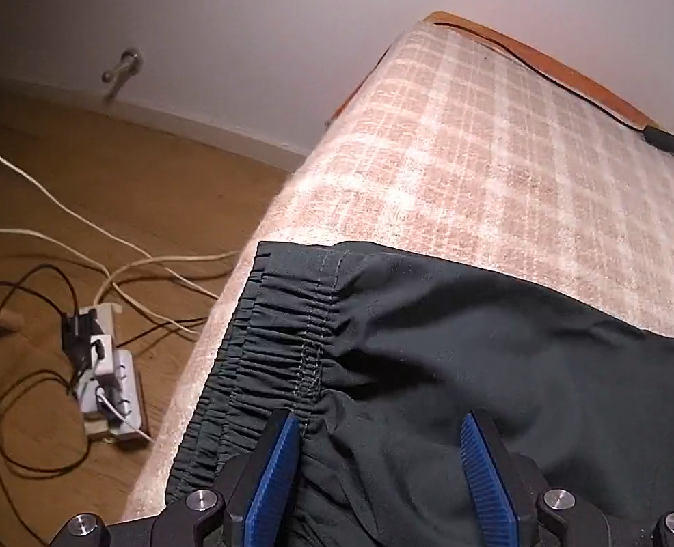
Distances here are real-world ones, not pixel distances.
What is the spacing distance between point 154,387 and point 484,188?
0.410 metres

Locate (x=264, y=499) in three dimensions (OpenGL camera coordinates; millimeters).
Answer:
(-16, -45, -76)

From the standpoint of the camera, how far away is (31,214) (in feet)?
1.727

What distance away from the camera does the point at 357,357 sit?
127 millimetres

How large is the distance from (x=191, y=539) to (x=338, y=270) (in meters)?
0.099

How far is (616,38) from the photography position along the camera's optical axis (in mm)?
340

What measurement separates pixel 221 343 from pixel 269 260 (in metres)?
0.033

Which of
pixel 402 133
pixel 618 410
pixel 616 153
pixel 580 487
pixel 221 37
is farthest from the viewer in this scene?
pixel 221 37

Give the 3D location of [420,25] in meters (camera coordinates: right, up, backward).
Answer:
(0.071, 0.237, -0.344)

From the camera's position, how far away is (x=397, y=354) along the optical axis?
0.127 meters

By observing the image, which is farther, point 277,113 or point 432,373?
point 277,113

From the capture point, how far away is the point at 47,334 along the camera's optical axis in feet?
1.436

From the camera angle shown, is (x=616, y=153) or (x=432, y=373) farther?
(x=616, y=153)

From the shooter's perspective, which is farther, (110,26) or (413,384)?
(110,26)

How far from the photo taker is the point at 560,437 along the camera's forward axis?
0.119 metres

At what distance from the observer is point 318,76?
0.531 metres

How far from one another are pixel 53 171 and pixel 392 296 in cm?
69.7

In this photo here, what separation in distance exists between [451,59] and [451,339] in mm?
265

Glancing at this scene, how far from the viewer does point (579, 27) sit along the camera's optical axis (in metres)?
0.353

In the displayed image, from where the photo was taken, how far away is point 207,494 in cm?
7.3

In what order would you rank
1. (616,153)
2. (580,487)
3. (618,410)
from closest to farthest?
(580,487) → (618,410) → (616,153)

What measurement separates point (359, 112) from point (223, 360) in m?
0.171

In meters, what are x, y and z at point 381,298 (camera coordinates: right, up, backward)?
(0.014, -0.008, -0.136)
